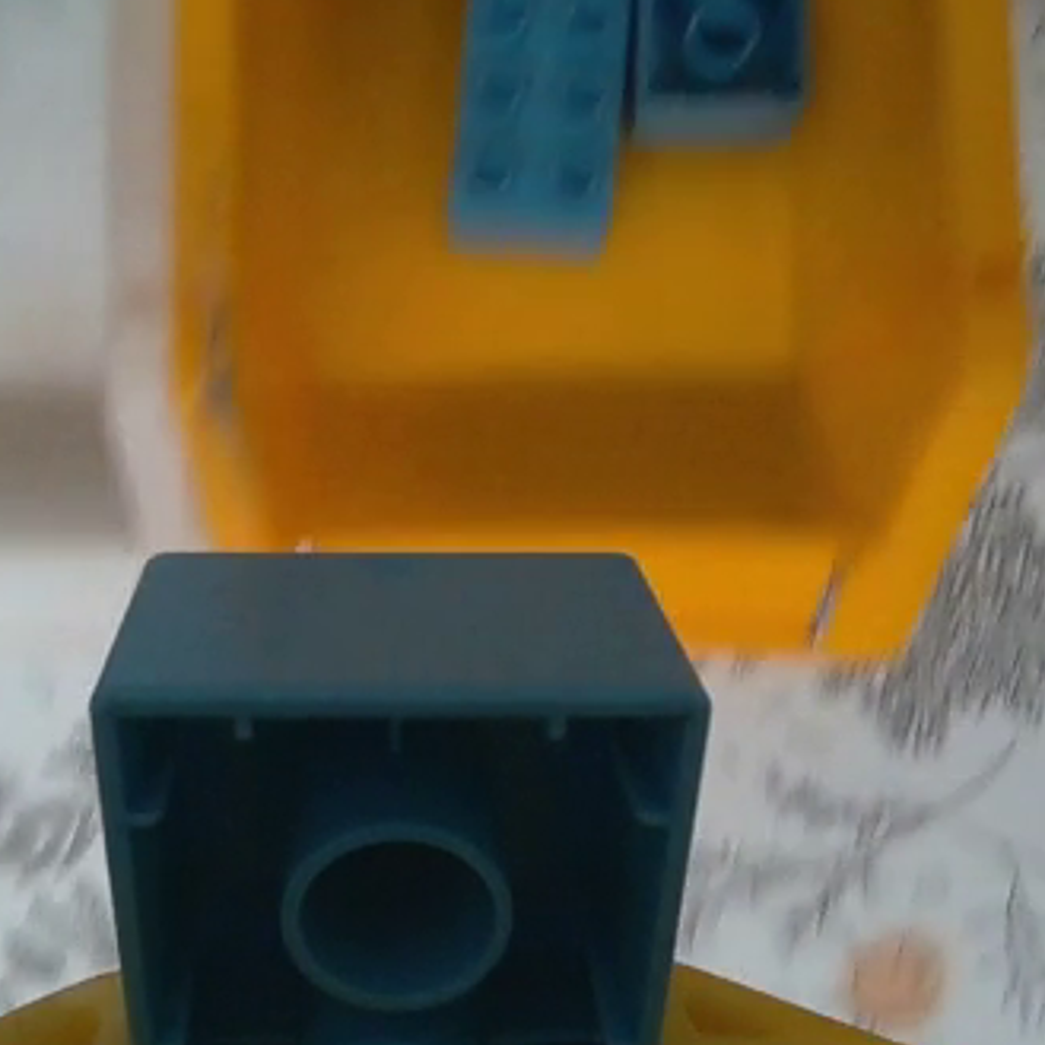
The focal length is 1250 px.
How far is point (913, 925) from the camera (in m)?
0.253
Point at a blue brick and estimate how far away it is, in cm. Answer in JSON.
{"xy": [398, 782], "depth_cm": 7.0}
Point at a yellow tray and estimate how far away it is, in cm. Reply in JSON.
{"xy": [757, 401], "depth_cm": 25.3}
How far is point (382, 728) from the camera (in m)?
0.073
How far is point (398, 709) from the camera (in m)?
0.064
